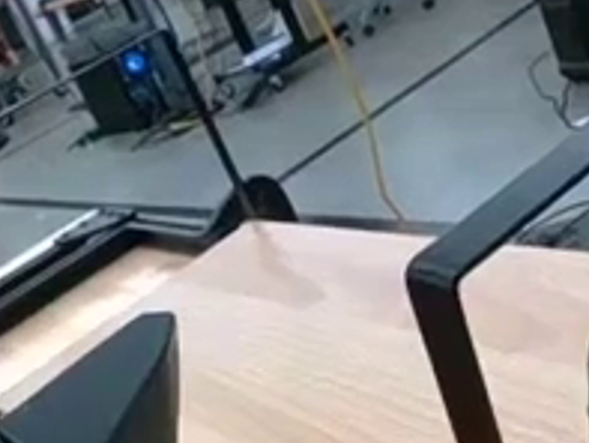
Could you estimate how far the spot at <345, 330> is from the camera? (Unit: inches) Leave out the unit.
16.9
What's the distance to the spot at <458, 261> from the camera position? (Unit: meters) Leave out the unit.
0.158
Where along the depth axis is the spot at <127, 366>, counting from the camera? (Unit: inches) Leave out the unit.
3.4
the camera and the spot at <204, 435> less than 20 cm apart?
no
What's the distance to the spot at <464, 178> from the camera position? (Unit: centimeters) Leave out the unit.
300.8
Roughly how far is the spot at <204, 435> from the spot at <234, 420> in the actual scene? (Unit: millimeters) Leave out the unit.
14
